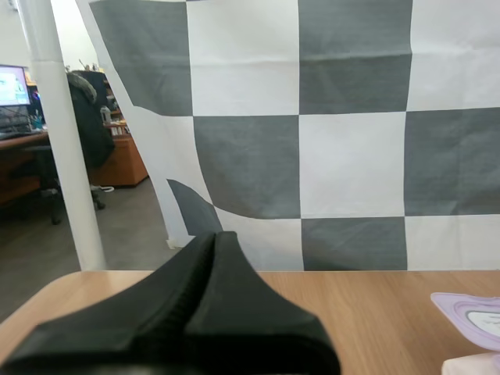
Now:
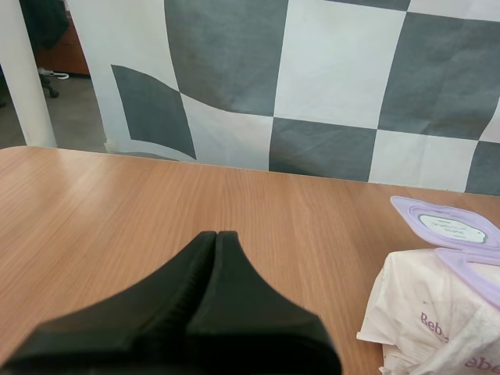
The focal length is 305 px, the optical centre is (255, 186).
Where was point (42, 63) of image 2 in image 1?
[92, 181]
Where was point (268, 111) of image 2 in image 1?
[295, 214]
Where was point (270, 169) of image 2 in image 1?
[305, 269]
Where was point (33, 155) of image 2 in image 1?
[87, 280]
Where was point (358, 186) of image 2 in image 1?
[398, 276]
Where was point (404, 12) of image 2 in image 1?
[404, 112]
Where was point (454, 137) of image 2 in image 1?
[487, 213]
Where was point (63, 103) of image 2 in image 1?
[109, 213]
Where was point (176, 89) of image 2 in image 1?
[211, 203]
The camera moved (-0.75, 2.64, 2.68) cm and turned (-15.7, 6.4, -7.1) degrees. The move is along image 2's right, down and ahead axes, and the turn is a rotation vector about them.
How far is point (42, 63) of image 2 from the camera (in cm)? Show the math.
Match in image 1: (92, 181)
Lens distortion: small
With the camera's turn undone = (92, 181) rotated by (15.7, -6.4, 7.1) degrees = (42, 66)
Shift in y = 66 - 63 = 3 px, too small to triangulate
Depth by eye: about 261.6 cm
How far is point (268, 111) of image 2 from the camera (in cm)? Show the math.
Match in image 1: (295, 214)
Lens distortion: small
With the camera's turn undone = (295, 214) rotated by (15.7, -6.4, 7.1) degrees = (262, 133)
Shift in y = 133 - 111 = 22 px
Pixels from centre = 133 - 186 = -53 px
Depth = (focal length * move down - pixels from centre * move ahead) / shift = (305 * 2.64 - (-53) * 2.68) / 22 = (805.2 - (-142.04)) / 22 = 947.24 / 22 = 43.1 cm
